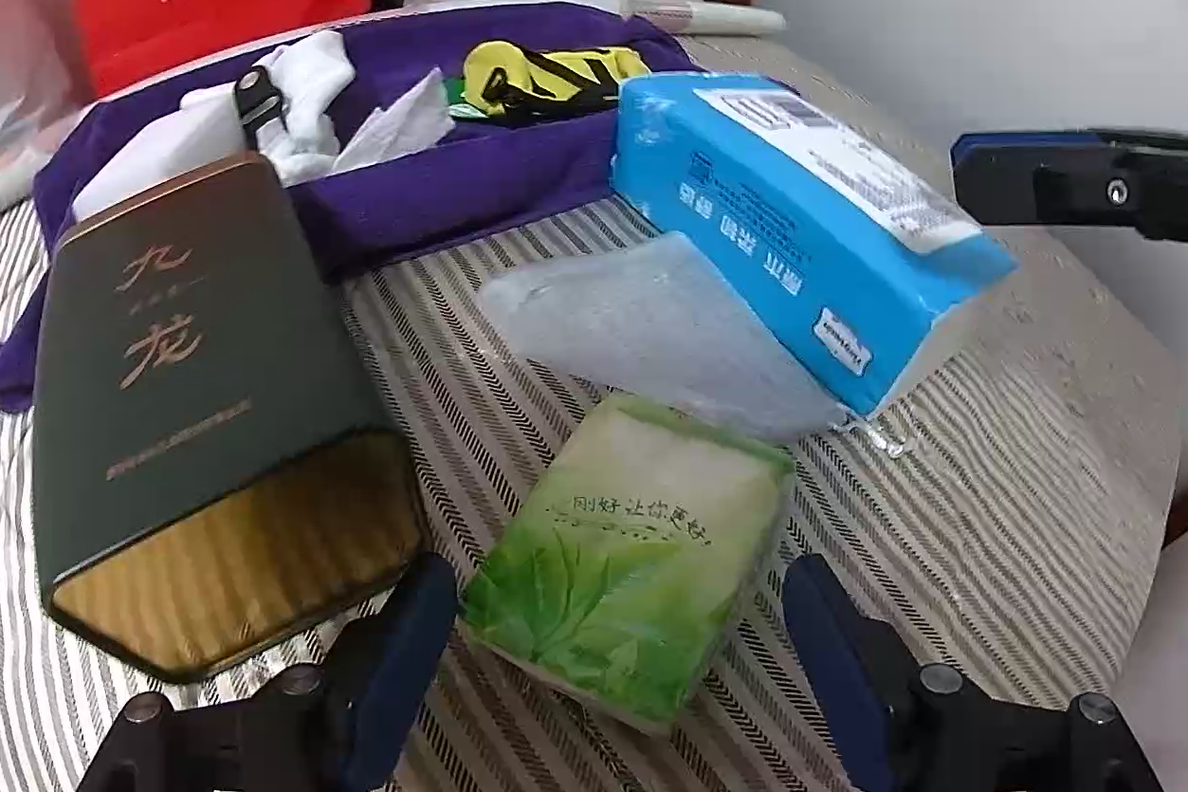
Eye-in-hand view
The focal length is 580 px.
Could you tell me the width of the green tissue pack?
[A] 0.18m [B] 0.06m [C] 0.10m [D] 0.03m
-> [B]
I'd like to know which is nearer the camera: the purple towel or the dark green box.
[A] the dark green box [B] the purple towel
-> [A]
